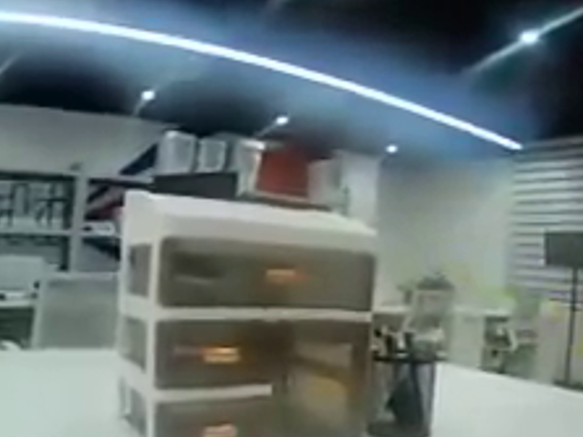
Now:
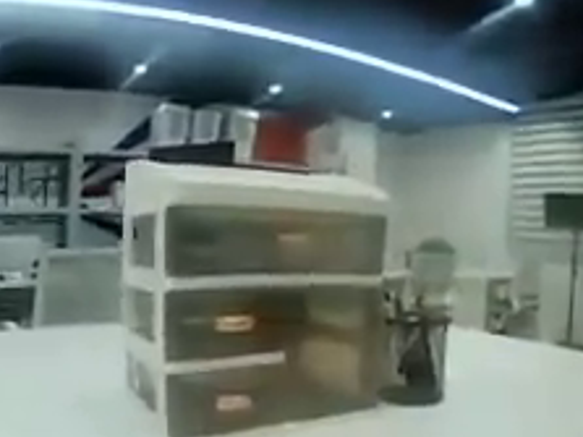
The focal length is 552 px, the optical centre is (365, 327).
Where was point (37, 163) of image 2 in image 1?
[43, 184]
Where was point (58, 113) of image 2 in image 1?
[66, 135]
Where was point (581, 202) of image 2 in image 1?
[581, 241]
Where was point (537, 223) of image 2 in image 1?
[537, 261]
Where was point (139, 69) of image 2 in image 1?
[148, 95]
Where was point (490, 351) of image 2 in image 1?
[478, 389]
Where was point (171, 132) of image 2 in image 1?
[176, 159]
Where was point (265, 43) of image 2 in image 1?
[272, 74]
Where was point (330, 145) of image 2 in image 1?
[333, 178]
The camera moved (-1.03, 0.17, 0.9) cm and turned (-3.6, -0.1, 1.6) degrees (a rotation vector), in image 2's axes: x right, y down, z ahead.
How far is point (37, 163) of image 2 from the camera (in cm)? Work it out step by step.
In image 1: (43, 184)
Lens distortion: too large to triangulate
Depth by eye ≈ 438.4 cm
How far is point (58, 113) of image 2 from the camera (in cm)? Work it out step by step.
In image 1: (66, 135)
Lens distortion: too large to triangulate
Depth by eye ≈ 448.4 cm
